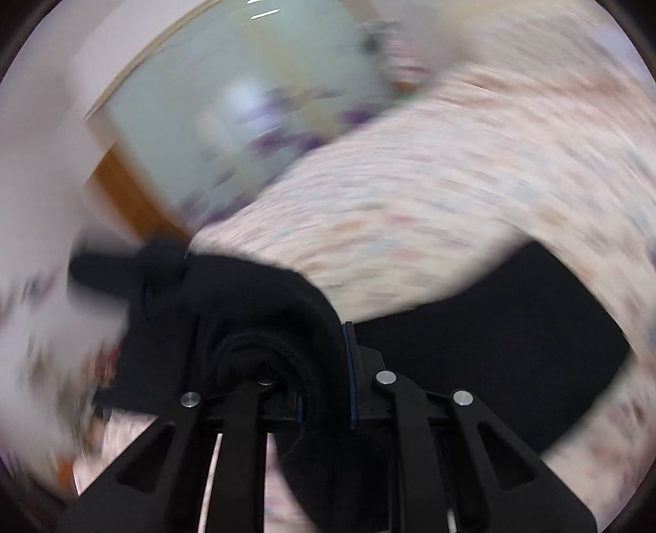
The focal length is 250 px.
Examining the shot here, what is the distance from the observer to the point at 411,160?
601 millimetres

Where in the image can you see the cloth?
(253, 304)

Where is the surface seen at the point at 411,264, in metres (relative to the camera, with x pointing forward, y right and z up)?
(0.342, 0.118, 0.005)

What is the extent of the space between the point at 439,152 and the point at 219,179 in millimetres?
1956

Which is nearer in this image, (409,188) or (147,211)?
(409,188)

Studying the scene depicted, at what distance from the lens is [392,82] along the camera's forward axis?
1704 mm

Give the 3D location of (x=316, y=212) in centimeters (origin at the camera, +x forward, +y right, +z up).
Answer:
(66.4, -3.0, 14.7)

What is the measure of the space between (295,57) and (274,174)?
1.067 m

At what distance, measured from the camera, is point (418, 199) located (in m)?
0.444

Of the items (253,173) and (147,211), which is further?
(147,211)

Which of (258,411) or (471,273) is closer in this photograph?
(258,411)

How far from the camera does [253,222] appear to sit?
932 millimetres

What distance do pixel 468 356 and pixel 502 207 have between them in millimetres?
255

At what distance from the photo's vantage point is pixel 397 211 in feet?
1.480

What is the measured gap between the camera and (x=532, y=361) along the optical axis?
15.7 cm

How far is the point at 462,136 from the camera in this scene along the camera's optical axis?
55.1 cm

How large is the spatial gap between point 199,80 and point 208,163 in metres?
0.779

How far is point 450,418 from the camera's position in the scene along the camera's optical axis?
0.202 feet
